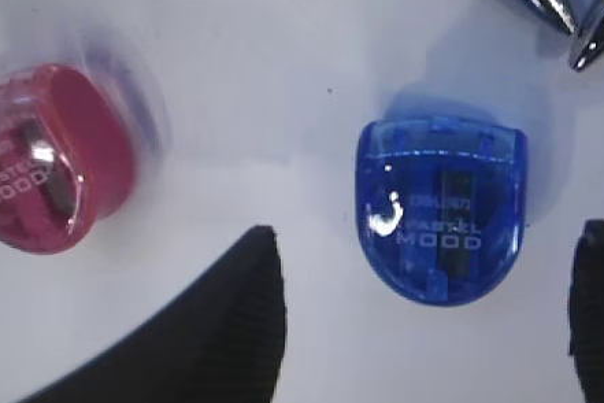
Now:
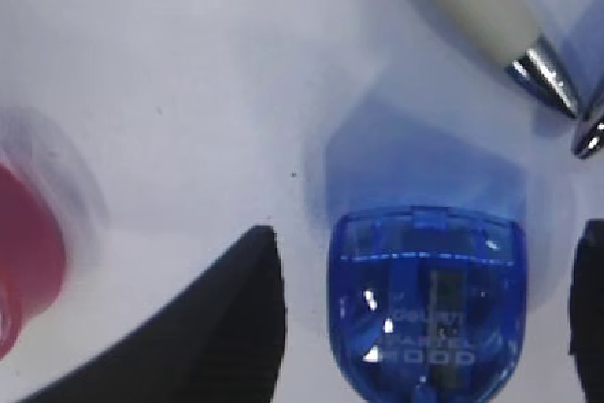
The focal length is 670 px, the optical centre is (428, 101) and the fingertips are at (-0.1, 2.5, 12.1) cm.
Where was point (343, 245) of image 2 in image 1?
[369, 144]
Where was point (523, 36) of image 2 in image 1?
out of view
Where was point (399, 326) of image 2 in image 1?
[416, 212]
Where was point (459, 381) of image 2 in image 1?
[468, 270]
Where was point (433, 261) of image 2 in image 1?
[447, 159]
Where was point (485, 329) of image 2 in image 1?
[491, 223]
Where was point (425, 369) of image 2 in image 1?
[438, 253]
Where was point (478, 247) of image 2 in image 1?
[485, 147]
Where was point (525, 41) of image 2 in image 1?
out of view
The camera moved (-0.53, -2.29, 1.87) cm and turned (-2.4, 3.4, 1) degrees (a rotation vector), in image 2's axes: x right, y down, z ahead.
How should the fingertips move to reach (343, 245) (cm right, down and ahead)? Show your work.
In image 1: (369, 144)
Lens distortion: small
Corrected for the turn = (369, 144) rotated by (2.4, -3.4, -1) degrees = (329, 117)
Shift in y = 117 - 245 = -128 px
Pixels from centre = 117 - 101 = 16 px
Depth = (focal length × move down - pixels from centre × move ahead) / shift = (670 × (-2.29) - 16 × 1.87) / (-128) = (-1534.3 - 29.92) / (-128) = -1564.22 / (-128) = 12.2 cm
Right of the camera = (x - centre x) × depth / focal length = (343 - 428) × 12.2 / 670 = -1.5 cm
Down from the camera = (y - centre y) × depth / focal length = (245 - 101) × 12.2 / 670 = 2.6 cm
Offset = (right, down, depth) - fingertips = (-1.5, 2.6, 12.2) - (-0.1, 2.5, 12.1) = (-1.4, 0.1, 0.1) cm
Is that point where the fingertips would close? yes
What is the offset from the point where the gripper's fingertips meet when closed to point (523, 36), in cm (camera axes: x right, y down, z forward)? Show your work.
In image 1: out of view, so can't triangulate
Estimated depth ≈ 11.1 cm
Right of the camera = (x - centre x) × depth / focal length = (523 - 428) × 11.1 / 670 = 1.6 cm
Down from the camera = (y - centre y) × depth / focal length = (36 - 101) × 11.1 / 670 = -1.1 cm
Offset = (right, down, depth) - fingertips = (1.6, -1.1, 11.1) - (-0.1, 2.5, 12.1) = (1.7, -3.6, -1.0) cm
Is that point where the fingertips would close? no
